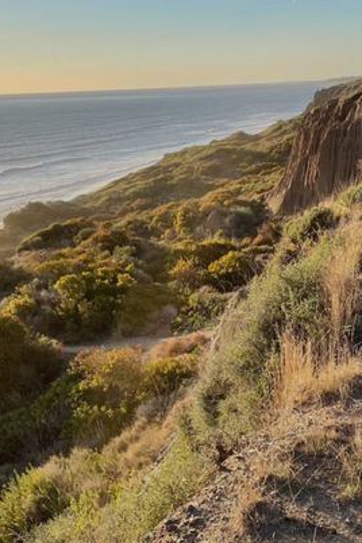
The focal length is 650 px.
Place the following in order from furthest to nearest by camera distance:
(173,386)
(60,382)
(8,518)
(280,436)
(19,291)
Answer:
(19,291), (60,382), (173,386), (8,518), (280,436)

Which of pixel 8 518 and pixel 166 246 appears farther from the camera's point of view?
pixel 166 246

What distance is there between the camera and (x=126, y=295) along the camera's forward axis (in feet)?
56.3

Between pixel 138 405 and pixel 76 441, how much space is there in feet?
3.68

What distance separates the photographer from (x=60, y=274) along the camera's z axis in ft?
65.6

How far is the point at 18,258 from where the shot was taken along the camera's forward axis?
90.7ft

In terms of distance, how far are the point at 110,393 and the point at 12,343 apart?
3.37 metres

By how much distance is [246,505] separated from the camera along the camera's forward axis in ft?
11.7

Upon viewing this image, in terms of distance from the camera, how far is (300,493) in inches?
144

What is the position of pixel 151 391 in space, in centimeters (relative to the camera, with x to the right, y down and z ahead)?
(-47, 194, 1051)

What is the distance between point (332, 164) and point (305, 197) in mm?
1908

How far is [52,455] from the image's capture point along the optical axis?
9321 millimetres

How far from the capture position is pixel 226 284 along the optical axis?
18.0 metres

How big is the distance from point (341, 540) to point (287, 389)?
6.03 ft

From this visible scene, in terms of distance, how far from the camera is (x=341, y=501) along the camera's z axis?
3.51 metres

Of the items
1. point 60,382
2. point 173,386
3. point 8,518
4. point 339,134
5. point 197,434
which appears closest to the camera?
point 197,434

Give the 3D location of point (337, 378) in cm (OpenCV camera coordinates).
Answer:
(116, 80, 476)

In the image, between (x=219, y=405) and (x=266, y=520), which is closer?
(x=266, y=520)

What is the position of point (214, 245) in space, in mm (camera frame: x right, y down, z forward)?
(1102, -859, 21565)

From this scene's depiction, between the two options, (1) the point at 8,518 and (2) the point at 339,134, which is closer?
(1) the point at 8,518

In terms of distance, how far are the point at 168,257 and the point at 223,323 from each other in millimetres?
14620

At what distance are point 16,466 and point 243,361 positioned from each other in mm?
5289

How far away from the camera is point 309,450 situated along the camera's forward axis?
3979 millimetres
